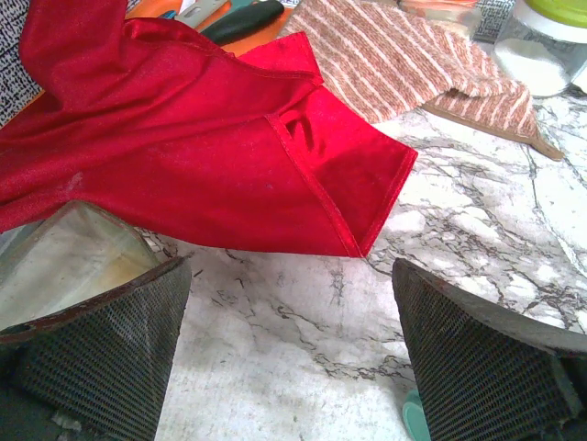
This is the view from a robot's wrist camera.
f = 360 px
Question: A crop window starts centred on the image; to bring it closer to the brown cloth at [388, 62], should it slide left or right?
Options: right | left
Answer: right

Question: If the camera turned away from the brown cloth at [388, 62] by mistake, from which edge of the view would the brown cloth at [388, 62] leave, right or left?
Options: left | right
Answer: right

